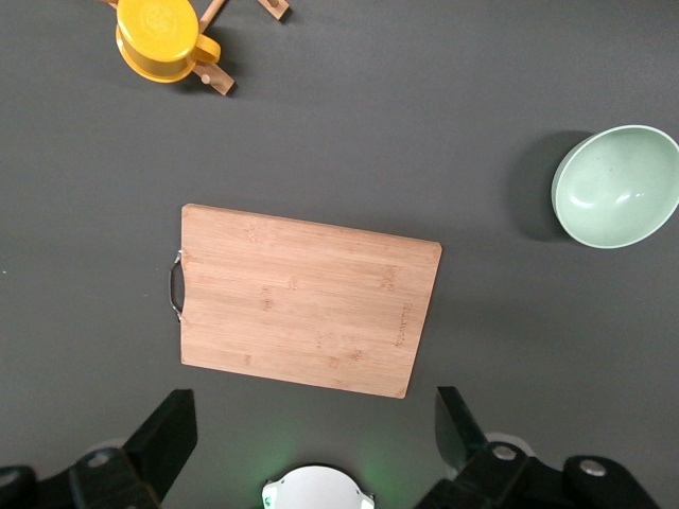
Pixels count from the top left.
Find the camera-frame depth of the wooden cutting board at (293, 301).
Around 55.1 centimeters.

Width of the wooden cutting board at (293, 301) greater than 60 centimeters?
No

